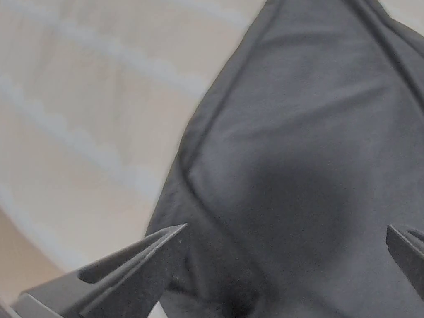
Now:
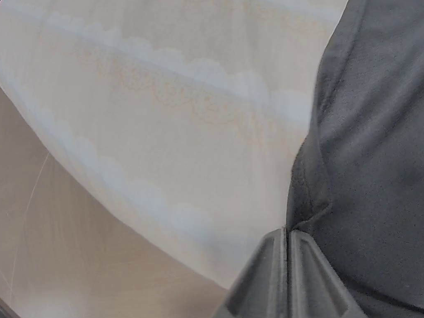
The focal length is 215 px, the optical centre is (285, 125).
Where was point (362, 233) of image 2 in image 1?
[190, 286]
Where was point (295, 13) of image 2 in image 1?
[160, 82]
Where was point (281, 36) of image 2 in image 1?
[142, 109]
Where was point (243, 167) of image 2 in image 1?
[104, 226]
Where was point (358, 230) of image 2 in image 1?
[186, 284]
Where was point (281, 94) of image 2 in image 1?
[133, 168]
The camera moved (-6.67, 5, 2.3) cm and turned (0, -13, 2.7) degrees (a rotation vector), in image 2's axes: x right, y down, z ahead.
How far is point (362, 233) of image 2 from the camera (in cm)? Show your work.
Same point in image 1: (190, 286)
Lens distortion: too large to triangulate
Estimated depth ≈ 9.5 cm
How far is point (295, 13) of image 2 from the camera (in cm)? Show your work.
Same point in image 1: (160, 82)
Lens distortion: too large to triangulate
Estimated depth ≈ 14.0 cm
